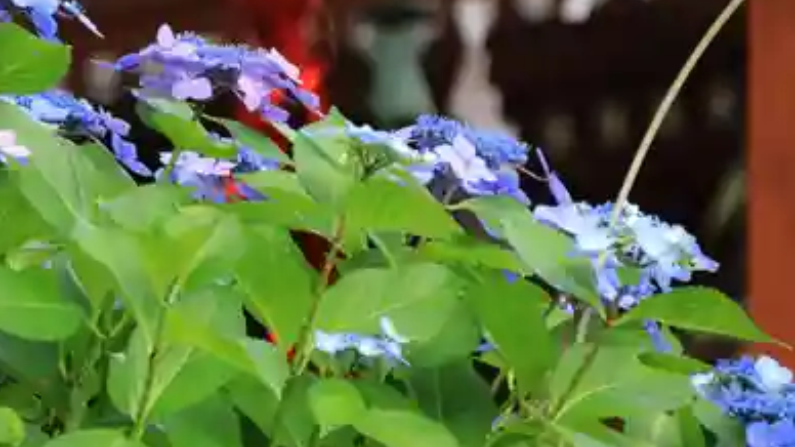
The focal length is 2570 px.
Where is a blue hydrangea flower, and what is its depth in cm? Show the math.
Location: (214, 72)
Edge pixels: (121, 58), (316, 97)
Apparent span = sqrt((316 - 121)^2 + (97 - 58)^2) = 199 px
Actual span: about 14.6 cm
Depth = focal length * actual span / apparent span = 2570 * 14.6 / 199 = 188.6 cm
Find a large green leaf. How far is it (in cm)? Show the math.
Location: (613, 382)
Edge pixels: (552, 378), (691, 386)
Apparent span = sqrt((691 - 552)^2 + (386 - 378)^2) = 139 px
Actual span: about 9.2 cm
Depth = focal length * actual span / apparent span = 2570 * 9.2 / 139 = 170.1 cm
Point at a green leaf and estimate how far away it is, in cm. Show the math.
Location: (697, 314)
Edge pixels: (638, 304), (771, 339)
Apparent span = sqrt((771 - 638)^2 + (339 - 304)^2) = 138 px
Actual span: about 9.1 cm
Depth = focal length * actual span / apparent span = 2570 * 9.1 / 138 = 169.5 cm
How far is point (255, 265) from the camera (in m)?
1.649
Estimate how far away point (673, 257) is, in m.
1.731
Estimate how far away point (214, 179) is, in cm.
190.8
